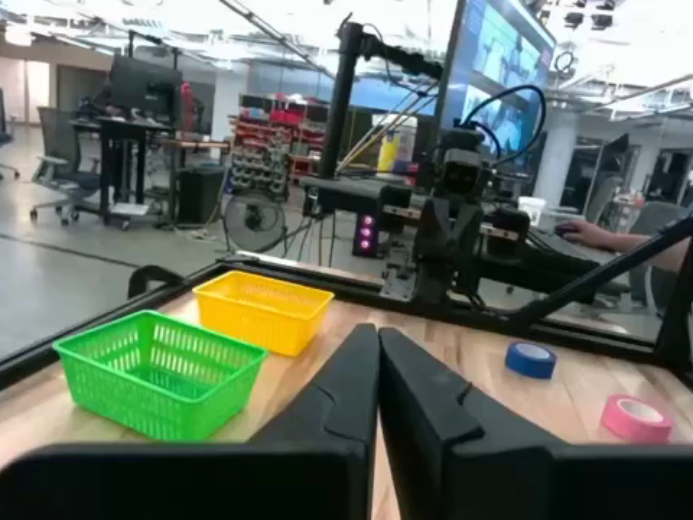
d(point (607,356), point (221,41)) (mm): 4674
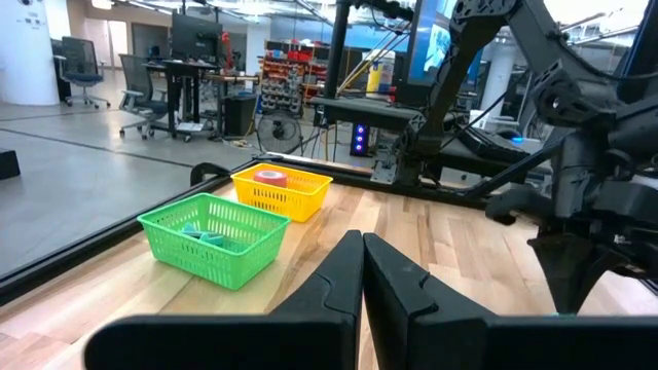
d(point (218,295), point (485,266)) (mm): 422
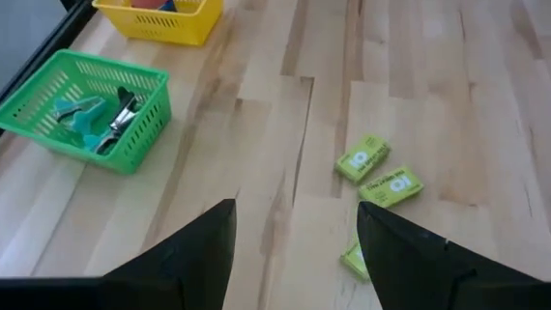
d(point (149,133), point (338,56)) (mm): 256
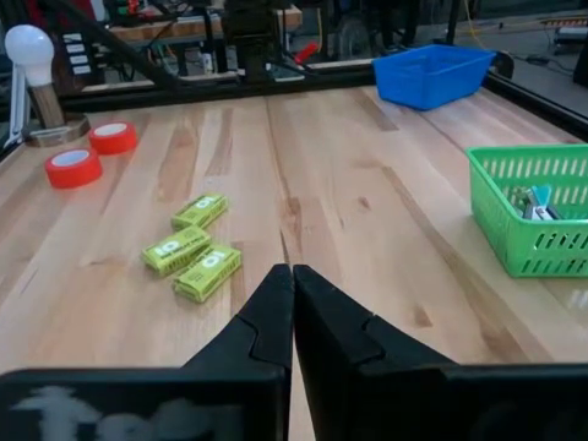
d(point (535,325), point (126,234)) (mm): 324
